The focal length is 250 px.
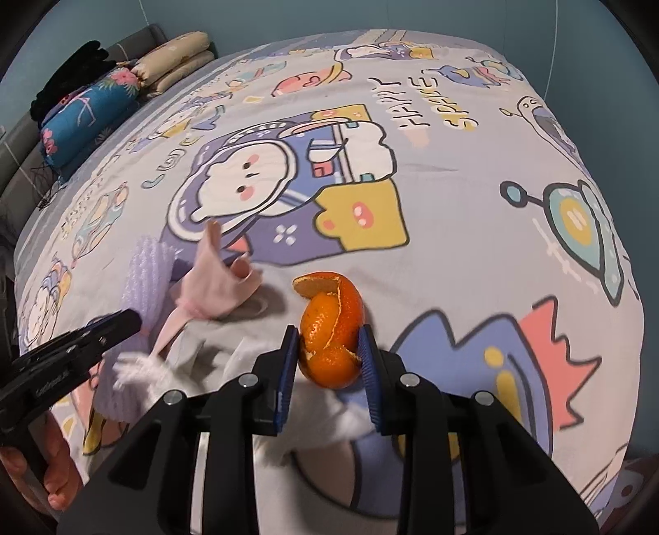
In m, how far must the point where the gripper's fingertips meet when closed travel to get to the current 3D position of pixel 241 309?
0.07

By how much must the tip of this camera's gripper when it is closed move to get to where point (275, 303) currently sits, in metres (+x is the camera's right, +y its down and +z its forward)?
(-0.038, -0.012, 0.040)

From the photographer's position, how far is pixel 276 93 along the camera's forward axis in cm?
38.6

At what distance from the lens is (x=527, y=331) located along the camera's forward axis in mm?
123

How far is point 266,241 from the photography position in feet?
0.65

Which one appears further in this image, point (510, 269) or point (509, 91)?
point (509, 91)

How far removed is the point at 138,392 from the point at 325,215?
0.615 feet

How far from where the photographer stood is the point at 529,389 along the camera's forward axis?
0.344 ft

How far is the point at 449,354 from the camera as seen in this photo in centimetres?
13.2

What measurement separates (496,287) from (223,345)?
0.587 feet

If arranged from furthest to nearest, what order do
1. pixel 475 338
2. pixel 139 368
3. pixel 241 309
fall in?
pixel 241 309, pixel 475 338, pixel 139 368

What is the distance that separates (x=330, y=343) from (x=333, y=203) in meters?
0.13

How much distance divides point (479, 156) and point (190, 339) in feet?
0.97

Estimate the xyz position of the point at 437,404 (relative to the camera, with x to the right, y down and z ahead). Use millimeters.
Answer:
(33, 42, 64)

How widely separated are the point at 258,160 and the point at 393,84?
0.26 m

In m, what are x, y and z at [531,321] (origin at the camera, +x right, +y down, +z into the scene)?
(0.134, 0.036, 0.125)

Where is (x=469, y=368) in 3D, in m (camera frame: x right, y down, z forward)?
(0.083, 0.059, 0.124)

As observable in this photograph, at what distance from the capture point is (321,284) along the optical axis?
0.14m

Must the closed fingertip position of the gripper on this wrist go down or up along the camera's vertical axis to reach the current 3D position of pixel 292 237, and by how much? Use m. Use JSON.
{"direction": "up", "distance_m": 0.060}

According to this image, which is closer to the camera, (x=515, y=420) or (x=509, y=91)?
(x=515, y=420)

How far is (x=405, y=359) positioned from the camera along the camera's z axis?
0.448 feet

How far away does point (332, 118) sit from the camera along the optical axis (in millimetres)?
283

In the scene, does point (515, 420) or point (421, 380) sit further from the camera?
point (421, 380)

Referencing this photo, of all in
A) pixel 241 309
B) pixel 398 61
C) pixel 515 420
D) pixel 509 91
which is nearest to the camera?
pixel 515 420

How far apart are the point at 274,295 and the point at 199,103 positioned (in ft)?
2.01

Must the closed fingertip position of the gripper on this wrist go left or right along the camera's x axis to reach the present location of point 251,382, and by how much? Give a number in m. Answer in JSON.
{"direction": "left", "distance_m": 0.027}

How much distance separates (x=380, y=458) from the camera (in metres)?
0.11
